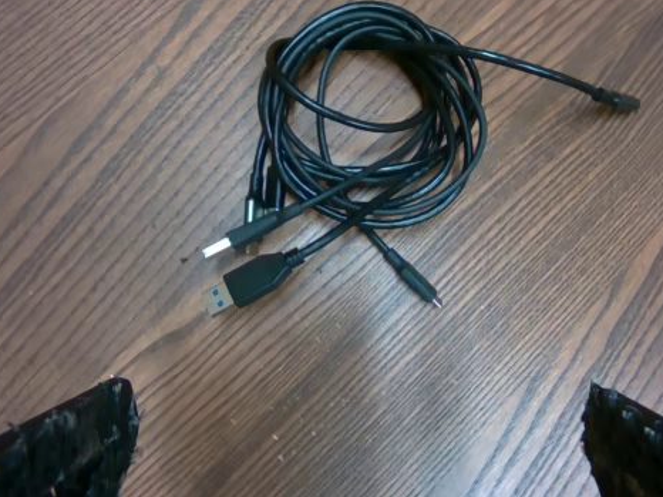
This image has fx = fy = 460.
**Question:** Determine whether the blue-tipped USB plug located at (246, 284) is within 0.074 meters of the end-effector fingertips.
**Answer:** No

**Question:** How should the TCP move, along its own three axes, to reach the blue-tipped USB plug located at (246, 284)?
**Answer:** 0.053 meters to the left / 0.034 meters down / 0.105 meters forward

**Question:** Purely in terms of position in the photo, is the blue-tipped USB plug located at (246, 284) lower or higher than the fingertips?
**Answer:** Higher

